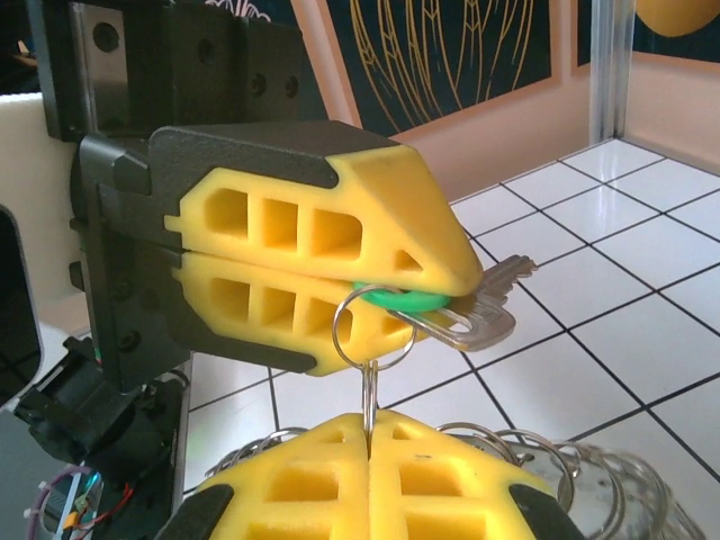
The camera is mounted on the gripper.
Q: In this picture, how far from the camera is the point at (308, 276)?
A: 9.6 cm
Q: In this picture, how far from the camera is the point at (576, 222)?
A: 56.0 cm
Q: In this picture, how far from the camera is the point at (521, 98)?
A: 68.9 cm
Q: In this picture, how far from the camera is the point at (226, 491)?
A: 6.3 cm
